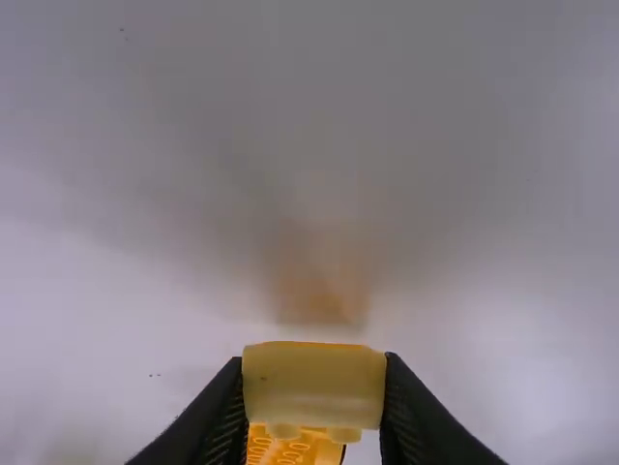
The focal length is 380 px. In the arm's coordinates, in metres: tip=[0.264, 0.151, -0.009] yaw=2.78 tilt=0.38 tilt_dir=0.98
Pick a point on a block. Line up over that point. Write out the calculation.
Block: pixel (314, 388)
Where the gripper would land: (313, 376)
Error right in the picture: about 0.002 m
Error up in the picture: about 0.012 m, after correcting for the viewing angle (in raw pixels, the point is below the landing spot)
Picture right, in the arm's axes = (cos(yaw), sin(yaw)) = (cos(2.78), sin(2.78)) = (-0.935, 0.354)
Picture up, in the arm's axes = (-sin(yaw), cos(yaw)) = (-0.354, -0.935)
Move = error right * picture right + error up * picture up = 0.002 * (-0.935, 0.354) + 0.012 * (-0.354, -0.935) = (-0.006, -0.011) m
Target = tip + move = (0.264, 0.151) + (-0.006, -0.011) = (0.258, 0.140) m
Distance to move = sqrt((-0.006)^2 + (-0.011)^2) = 0.013 m
Lined up before moving (within 0.02 m)? 0.013 < 0.02, so yes
